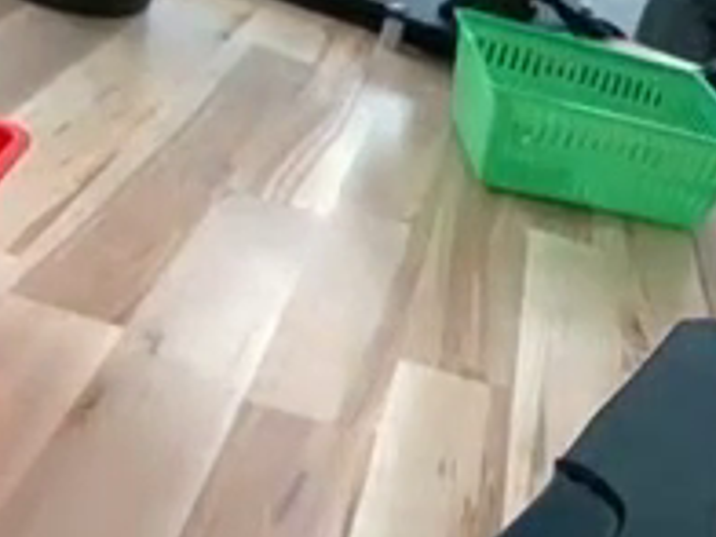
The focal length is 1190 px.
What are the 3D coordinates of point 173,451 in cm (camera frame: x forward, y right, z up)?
(38.7, -5.3, -5.5)

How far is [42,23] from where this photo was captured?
0.638 metres

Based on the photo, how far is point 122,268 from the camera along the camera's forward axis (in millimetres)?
466

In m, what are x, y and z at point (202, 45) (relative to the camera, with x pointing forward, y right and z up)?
(0.673, -0.081, 0.122)

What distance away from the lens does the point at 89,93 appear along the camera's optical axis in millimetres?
586

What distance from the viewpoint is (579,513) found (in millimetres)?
68

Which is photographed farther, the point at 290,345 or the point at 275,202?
the point at 275,202

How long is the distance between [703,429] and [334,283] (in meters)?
0.419

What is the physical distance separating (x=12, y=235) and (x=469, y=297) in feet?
0.578

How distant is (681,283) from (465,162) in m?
0.134

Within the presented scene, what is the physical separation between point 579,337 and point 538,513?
44.5 centimetres

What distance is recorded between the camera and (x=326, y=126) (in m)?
0.628

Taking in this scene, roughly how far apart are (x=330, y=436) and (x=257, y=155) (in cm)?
20.0

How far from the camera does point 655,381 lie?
0.286 ft

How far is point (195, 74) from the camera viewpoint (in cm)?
63.8

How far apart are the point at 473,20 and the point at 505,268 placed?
0.185m

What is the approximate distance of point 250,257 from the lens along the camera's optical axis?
497 mm

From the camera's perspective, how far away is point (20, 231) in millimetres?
472

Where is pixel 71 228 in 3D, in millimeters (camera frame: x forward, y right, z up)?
(482, -104, 16)
